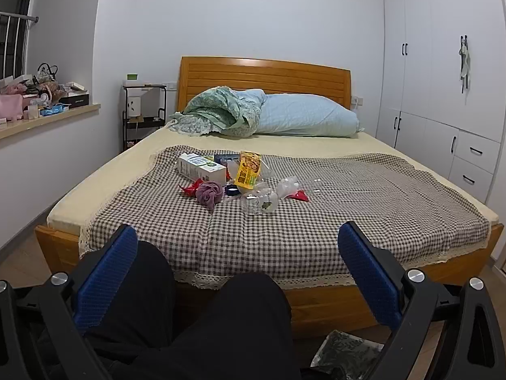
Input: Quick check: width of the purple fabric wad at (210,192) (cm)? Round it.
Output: Around 8 centimeters, I'd say.
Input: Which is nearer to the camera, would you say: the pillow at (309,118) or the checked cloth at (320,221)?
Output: Looks like the checked cloth.
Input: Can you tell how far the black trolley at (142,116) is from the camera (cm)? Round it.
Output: 222 centimeters, roughly.
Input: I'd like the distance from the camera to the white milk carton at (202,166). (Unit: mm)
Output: I'd say 819 millimeters.
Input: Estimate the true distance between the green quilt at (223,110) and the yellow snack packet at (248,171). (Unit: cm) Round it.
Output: roughly 87 centimeters
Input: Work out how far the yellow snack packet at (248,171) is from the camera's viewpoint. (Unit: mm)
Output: Looks like 786 millimeters.
